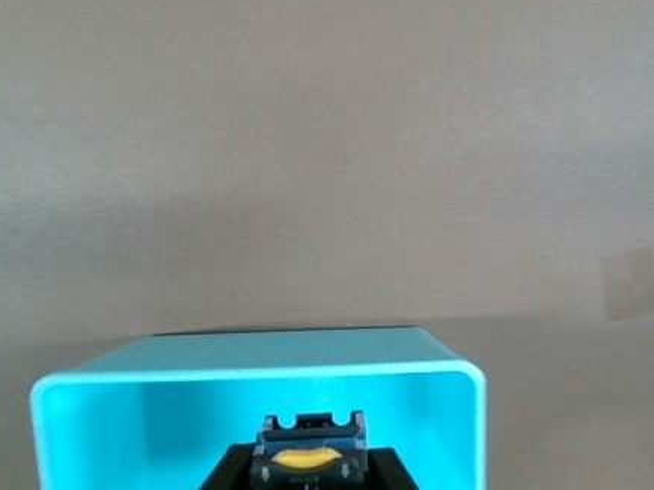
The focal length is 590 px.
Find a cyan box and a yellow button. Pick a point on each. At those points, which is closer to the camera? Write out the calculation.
Cyan box: at (133, 425), depth ≈ 25.0 cm
Yellow button: at (314, 459), depth ≈ 13.7 cm
Depths: 13.7 < 25.0
Closer to the camera: yellow button
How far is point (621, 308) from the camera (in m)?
0.26
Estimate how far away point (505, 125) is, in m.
0.24
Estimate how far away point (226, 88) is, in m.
0.24
